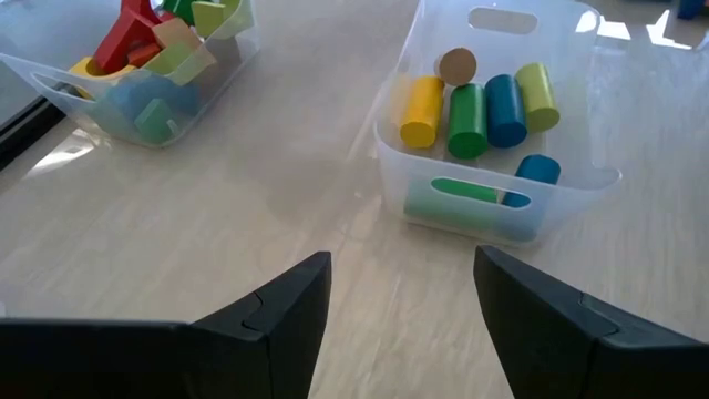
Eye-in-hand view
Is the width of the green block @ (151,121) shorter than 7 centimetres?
yep
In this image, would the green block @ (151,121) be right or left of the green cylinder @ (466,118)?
left
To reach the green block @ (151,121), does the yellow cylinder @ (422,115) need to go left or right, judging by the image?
left
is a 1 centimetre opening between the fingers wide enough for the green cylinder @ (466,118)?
nope
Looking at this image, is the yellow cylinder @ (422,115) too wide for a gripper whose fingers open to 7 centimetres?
nope
